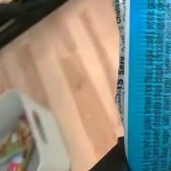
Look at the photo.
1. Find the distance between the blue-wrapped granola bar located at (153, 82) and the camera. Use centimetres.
7.2 cm
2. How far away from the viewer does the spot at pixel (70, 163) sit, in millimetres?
411 mm
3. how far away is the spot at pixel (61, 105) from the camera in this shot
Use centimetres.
46.0 cm
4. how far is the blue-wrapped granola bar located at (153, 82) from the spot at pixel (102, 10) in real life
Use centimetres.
43.9 cm
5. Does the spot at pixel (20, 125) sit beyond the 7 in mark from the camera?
yes
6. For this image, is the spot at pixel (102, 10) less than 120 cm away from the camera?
yes
